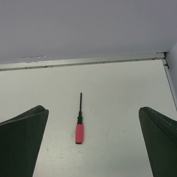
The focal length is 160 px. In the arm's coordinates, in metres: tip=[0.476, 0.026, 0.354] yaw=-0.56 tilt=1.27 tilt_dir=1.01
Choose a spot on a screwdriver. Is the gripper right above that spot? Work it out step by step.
Screwdriver: pixel (79, 125)
Spot straight below the gripper: (92, 140)
Gap right in the image ~ -0.042 m
Gap up in the image ~ 0.040 m
Image right, in the arm's axes = (cos(yaw), sin(yaw)) = (cos(-0.56), sin(-0.56)) = (0.847, -0.531)
Image up, in the arm's axes = (-sin(yaw), cos(yaw)) = (0.531, 0.847)
Move = gap right * image right + gap up * image up = -0.042 * (0.847, -0.531) + 0.040 * (0.531, 0.847) = (-0.014, 0.056) m
Goal = tip + move = (0.476, 0.026) + (-0.014, 0.056) = (0.462, 0.082) m
Length of the move = sqrt((-0.014)**2 + 0.056**2) = 0.058 m
Lined up (within 0.02 m)? 0.058 >= 0.02, so no
